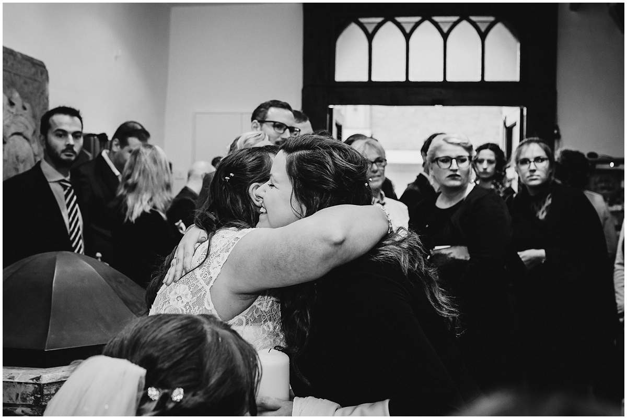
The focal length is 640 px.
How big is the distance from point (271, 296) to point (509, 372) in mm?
1932

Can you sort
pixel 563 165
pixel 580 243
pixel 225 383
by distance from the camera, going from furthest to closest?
1. pixel 563 165
2. pixel 580 243
3. pixel 225 383

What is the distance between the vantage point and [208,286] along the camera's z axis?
4.27 feet

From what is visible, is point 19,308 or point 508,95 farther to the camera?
point 508,95

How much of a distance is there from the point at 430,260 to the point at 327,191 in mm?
1606

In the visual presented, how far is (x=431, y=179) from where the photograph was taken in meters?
3.62

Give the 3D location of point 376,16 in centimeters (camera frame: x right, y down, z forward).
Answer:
(69, -213, 704)

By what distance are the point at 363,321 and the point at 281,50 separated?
6.56m

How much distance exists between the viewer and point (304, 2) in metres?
7.06

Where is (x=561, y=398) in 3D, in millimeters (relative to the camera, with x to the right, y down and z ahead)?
(239, 183, 615)

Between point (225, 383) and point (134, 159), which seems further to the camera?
point (134, 159)

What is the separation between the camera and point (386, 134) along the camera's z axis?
10.1m

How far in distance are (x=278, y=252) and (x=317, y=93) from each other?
6150 millimetres

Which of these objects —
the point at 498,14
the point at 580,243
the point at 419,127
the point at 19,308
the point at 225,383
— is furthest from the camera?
the point at 419,127

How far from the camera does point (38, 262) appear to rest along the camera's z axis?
6.41 feet

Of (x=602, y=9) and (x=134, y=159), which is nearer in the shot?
(x=134, y=159)

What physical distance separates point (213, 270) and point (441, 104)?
607cm

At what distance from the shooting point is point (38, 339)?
1.75 meters

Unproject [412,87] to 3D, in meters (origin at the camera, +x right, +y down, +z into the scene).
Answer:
(1.09, -1.34, 7.01)

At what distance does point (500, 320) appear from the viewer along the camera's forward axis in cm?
282

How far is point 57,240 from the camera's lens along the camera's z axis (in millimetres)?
3324

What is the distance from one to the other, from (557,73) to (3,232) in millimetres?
5914

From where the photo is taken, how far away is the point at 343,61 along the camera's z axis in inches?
283
